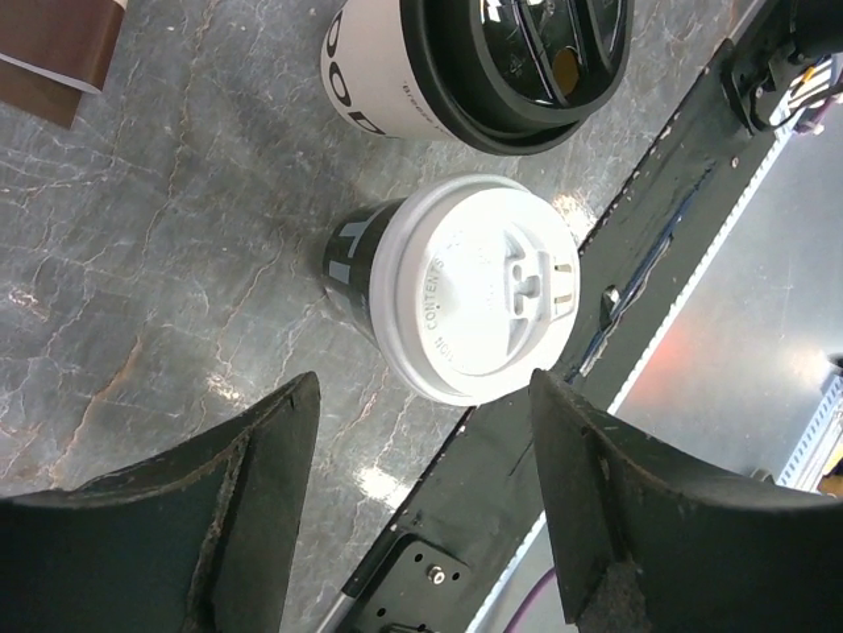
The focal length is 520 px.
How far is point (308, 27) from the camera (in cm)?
23.7
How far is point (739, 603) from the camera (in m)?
0.055
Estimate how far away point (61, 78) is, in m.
0.189
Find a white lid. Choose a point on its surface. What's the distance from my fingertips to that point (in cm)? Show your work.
Where the fingertips would meet: pixel (423, 383), depth ~ 14.9 cm
White lid: pixel (476, 293), depth ~ 18.9 cm
Forward = object depth - fingertip depth = 18.9 - 14.9 = 4.0 cm
Right of the fingertips ~ 1.9 cm
Down from the fingertips ~ -2.8 cm
Total distance = sqrt(forward**2 + right**2 + down**2) = sqrt(4.0**2 + 1.9**2 + (-2.8)**2) = 5.2 cm
